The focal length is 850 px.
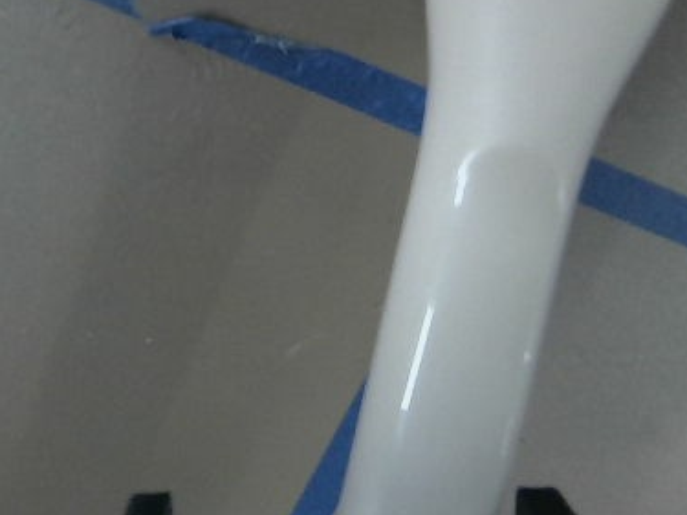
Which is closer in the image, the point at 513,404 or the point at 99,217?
the point at 513,404

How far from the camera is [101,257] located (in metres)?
0.190

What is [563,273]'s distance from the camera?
0.624 ft

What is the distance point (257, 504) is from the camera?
22.1cm

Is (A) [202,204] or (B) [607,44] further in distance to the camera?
(A) [202,204]

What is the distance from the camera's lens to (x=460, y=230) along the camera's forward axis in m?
0.116

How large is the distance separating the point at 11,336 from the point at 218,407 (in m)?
0.053

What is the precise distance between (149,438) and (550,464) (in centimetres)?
9.9

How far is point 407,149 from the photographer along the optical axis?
0.179 metres

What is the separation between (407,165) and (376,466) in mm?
74

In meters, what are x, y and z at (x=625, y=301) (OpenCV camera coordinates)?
(0.062, 0.010, 0.193)

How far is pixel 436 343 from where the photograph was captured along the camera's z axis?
0.393 ft

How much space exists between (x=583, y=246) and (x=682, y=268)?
2.2cm

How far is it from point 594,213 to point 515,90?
0.079 m

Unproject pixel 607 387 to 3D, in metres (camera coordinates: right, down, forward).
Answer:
(0.061, 0.030, 0.203)

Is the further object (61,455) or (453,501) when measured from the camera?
(61,455)

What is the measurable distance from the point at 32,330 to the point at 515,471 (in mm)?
122

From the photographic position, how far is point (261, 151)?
0.179 metres

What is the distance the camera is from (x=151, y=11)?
0.166 meters

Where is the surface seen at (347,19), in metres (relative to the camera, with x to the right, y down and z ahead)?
(0.001, -0.047, 0.167)

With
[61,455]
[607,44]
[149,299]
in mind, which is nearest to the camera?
[607,44]

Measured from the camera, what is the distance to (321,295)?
0.636 feet

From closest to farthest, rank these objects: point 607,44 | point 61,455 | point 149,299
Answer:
1. point 607,44
2. point 149,299
3. point 61,455
